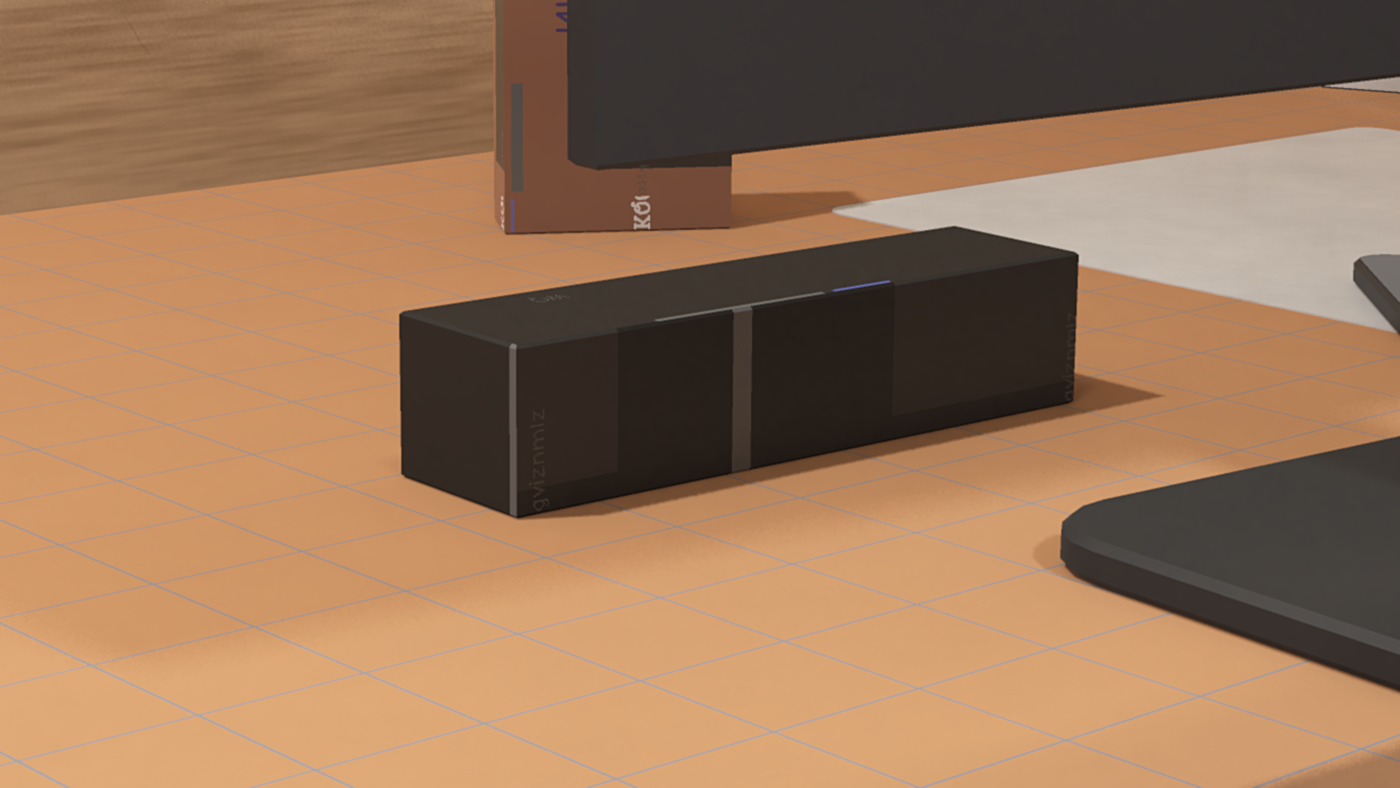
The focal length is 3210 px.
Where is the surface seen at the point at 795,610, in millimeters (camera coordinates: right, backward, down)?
(20, -665, 45)

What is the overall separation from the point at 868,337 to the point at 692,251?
253mm

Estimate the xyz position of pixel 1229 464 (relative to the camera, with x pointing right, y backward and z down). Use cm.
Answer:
(12.9, -78.2, 1.7)

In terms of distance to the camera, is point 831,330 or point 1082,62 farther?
point 831,330

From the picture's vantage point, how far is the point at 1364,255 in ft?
3.40

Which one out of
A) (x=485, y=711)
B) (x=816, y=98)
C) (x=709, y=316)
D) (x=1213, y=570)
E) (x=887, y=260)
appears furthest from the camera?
(x=887, y=260)

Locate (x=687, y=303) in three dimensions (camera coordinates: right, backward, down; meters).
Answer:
(-0.003, -0.765, -0.022)

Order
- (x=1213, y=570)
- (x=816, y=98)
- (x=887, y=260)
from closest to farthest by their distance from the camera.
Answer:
(x=816, y=98) → (x=1213, y=570) → (x=887, y=260)

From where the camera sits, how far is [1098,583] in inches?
26.83

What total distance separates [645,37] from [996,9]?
0.243ft

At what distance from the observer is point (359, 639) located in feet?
2.11

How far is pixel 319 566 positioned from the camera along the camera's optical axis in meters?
0.69

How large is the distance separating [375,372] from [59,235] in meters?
0.23

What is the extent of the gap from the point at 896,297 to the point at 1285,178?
1.383 feet

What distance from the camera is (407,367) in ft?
2.48

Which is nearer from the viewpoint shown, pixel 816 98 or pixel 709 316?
pixel 816 98

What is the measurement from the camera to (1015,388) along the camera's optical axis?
32.49 inches

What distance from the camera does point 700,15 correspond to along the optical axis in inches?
20.09

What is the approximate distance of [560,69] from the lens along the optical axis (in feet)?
3.44

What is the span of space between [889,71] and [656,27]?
0.05m

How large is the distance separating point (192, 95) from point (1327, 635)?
2.547 ft

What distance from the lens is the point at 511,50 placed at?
1.04m
